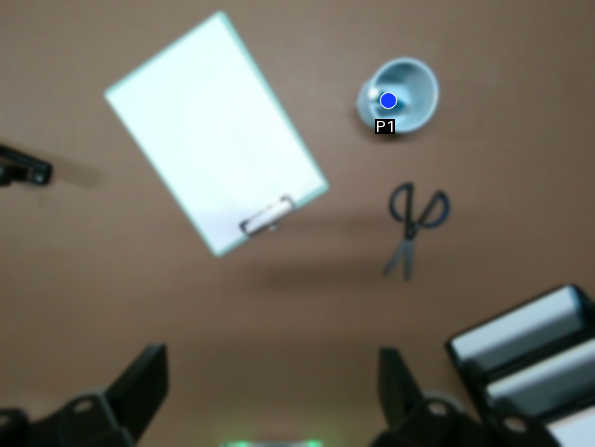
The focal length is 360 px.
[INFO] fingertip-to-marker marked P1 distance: 16.1in
